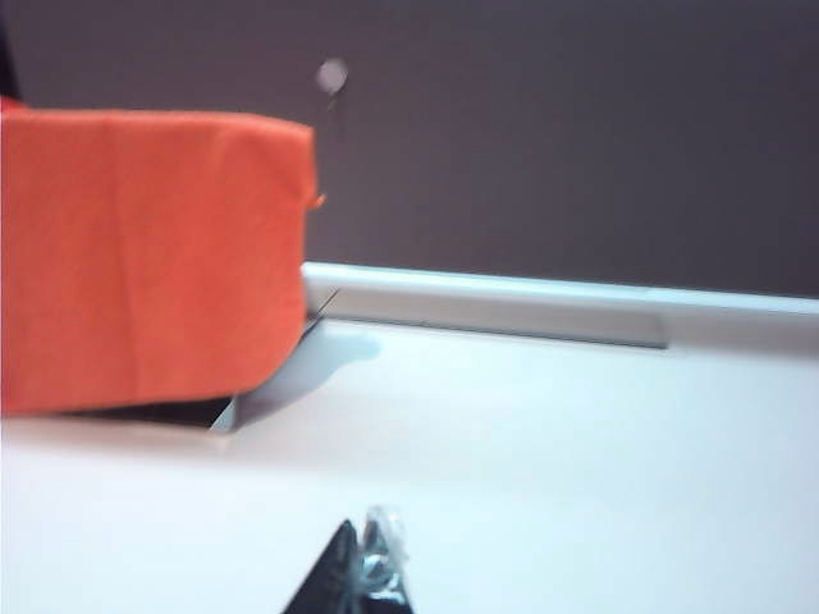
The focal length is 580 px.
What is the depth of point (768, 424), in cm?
46.2
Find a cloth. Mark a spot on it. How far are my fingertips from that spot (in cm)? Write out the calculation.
Where the fingertips would meet: pixel (362, 531), depth ≈ 9.6 cm
Cloth: pixel (147, 256), depth ≈ 42.7 cm
Ahead = object depth - fingertip depth = 42.7 - 9.6 = 33.1 cm
Right of the fingertips ≈ -18.8 cm
Down from the fingertips ≈ -7.3 cm
Straight-line distance = √(ahead² + right² + down²) = √(33.1² + (-18.8)² + (-7.3)²) = 38.8 cm
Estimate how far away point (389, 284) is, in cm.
74.1
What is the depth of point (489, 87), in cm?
63.5
